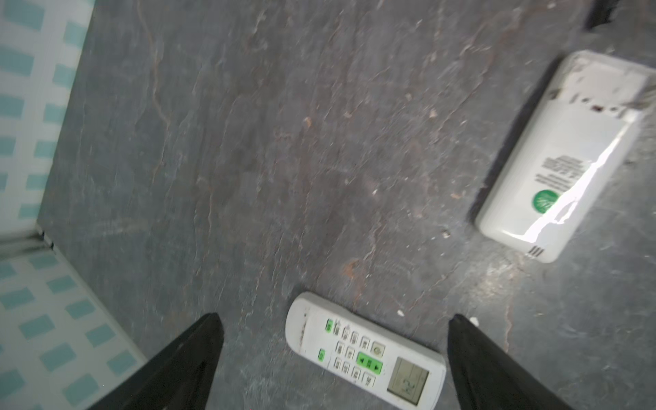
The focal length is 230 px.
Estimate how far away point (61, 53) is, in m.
0.327
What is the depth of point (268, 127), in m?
0.236
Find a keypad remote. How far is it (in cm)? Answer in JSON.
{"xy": [366, 354], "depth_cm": 20.8}
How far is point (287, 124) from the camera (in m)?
0.229
